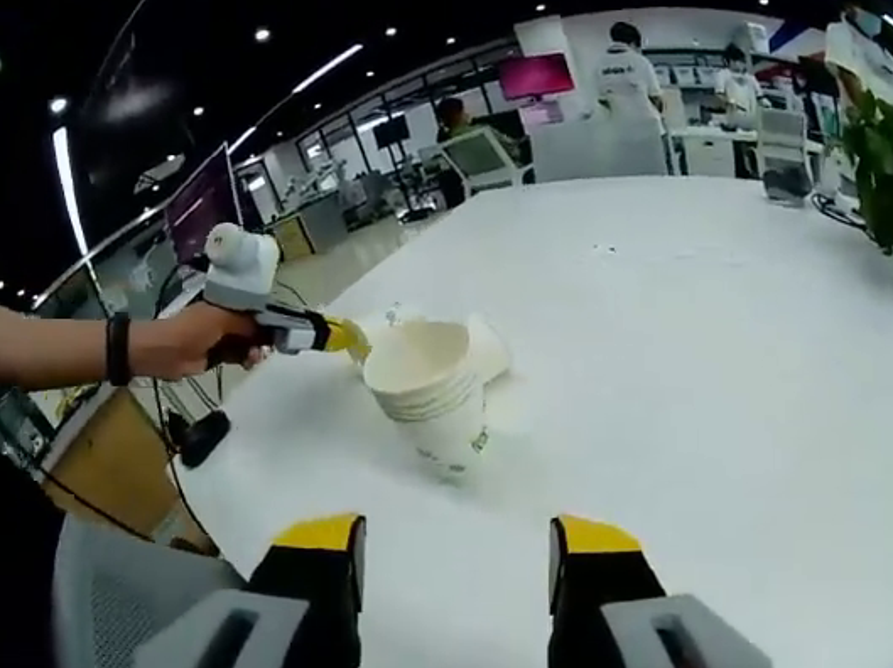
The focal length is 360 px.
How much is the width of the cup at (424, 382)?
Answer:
6.4 cm
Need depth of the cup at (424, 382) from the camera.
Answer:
20.3 cm
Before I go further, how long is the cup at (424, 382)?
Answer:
11.8 cm
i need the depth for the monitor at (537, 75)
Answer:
212.0 cm
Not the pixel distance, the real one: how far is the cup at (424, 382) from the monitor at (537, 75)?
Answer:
295.9 cm
